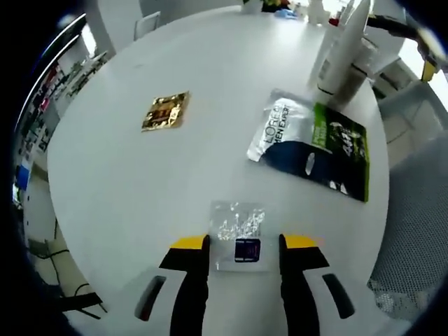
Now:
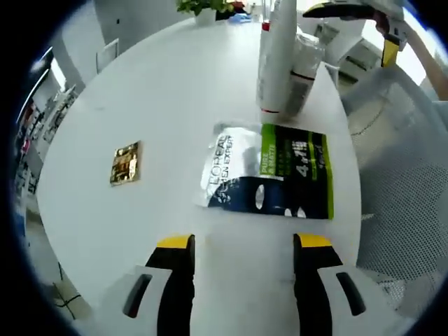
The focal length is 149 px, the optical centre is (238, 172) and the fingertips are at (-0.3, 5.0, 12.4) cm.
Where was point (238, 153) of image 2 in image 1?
[293, 121]
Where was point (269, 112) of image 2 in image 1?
[324, 92]
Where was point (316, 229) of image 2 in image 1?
[353, 208]
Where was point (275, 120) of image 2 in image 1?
[326, 102]
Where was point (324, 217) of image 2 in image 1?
[361, 199]
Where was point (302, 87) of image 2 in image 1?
[356, 80]
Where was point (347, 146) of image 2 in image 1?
[381, 144]
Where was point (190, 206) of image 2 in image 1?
[238, 159]
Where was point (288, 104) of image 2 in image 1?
[341, 91]
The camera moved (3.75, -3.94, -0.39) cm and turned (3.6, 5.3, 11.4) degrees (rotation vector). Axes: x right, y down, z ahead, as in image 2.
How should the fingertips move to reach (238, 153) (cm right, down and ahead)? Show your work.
Same point in image 1: (293, 121)
Lens distortion: too large to triangulate
Estimated depth ≈ 17.5 cm
Right of the camera = (x - centre x) * depth / focal length = (238 - 238) * 17.5 / 149 = 0.0 cm
Down from the camera = (y - centre y) * depth / focal length = (153 - 172) * 17.5 / 149 = -2.2 cm
Offset = (right, down, depth) - fingertips = (0.0, -2.2, 17.5) - (-0.3, 5.0, 12.4) = (0.3, -7.2, 5.1) cm
Is that point where the fingertips would close? no
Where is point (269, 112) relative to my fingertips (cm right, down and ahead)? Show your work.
Same point in image 1: (324, 92)
Lens distortion: too large to triangulate
Estimated depth ≈ 16.5 cm
Right of the camera ≈ 3.6 cm
Down from the camera ≈ -7.2 cm
Offset = (right, down, depth) - fingertips = (3.6, -7.2, 16.5) - (-0.3, 5.0, 12.4) = (3.9, -12.2, 4.1) cm
Is that point where the fingertips would close? no
